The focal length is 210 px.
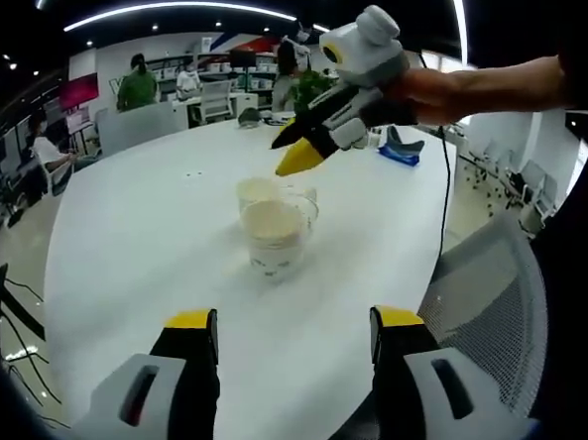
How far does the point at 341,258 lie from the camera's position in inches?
13.32

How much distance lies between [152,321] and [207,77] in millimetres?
5111

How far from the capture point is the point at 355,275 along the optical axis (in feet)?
1.017

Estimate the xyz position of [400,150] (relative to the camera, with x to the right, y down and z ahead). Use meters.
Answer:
(0.424, -0.275, 0.724)

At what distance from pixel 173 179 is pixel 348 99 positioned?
50.3 cm

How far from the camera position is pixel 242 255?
1.076ft

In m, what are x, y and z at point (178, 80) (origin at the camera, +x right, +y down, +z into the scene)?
(-2.084, -2.488, 2.721)

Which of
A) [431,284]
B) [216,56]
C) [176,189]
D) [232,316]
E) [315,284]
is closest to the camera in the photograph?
[232,316]

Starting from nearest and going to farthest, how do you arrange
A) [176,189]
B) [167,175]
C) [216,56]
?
[176,189] < [167,175] < [216,56]

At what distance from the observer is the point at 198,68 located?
11.225 ft

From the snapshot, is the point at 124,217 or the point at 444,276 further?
the point at 124,217

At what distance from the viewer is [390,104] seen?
0.602 feet

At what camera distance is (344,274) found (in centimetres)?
31.2

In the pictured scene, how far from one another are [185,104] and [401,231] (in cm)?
279.5

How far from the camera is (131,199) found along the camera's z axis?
42.2cm

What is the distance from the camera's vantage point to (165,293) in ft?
0.823

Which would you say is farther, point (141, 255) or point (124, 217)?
point (124, 217)

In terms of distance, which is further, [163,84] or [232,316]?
[163,84]

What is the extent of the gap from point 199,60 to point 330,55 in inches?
201.13

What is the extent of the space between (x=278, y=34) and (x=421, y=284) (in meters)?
6.528

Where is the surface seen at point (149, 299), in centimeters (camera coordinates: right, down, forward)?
(-21.2, 11.9, 23.7)

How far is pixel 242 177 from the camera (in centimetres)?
53.1

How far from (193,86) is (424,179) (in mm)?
3770
